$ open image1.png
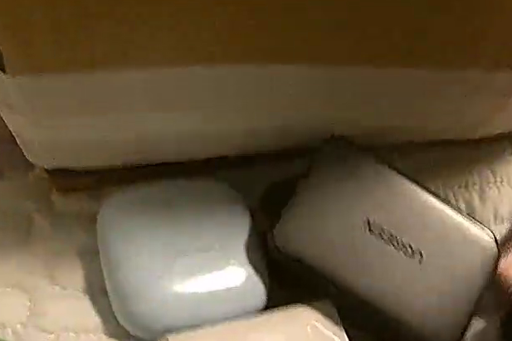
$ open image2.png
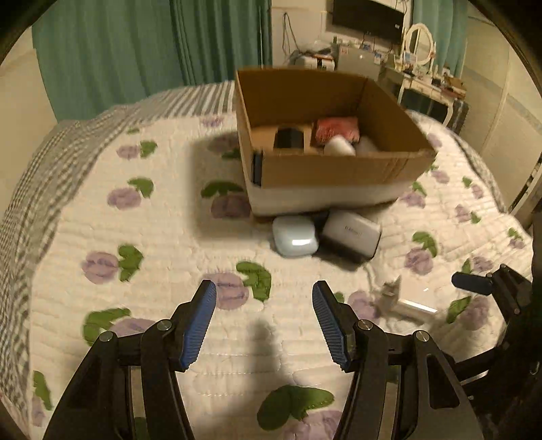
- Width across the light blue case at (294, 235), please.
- 4.5 cm.
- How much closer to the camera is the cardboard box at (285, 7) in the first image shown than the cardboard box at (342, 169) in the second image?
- 7.4 cm.
